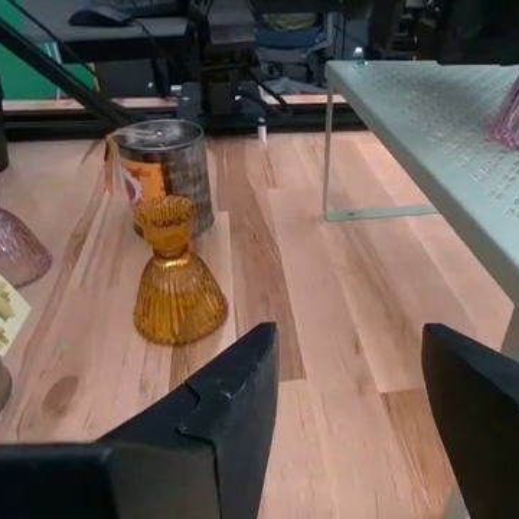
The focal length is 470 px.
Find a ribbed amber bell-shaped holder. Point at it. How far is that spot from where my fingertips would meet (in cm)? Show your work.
Where the fingertips would meet: pixel (362, 343), depth ~ 10.9 cm
Ribbed amber bell-shaped holder: pixel (182, 307), depth ~ 32.7 cm
Ahead = object depth - fingertip depth = 32.7 - 10.9 = 21.8 cm
Right of the fingertips ~ -10.4 cm
Down from the fingertips ~ 1.3 cm
Straight-line distance = sqrt(ahead**2 + right**2 + down**2) = sqrt(21.8**2 + (-10.4)**2 + 1.3**2) = 24.2 cm
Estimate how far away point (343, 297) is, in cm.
38.1
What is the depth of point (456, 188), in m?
0.203
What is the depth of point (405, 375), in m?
0.315
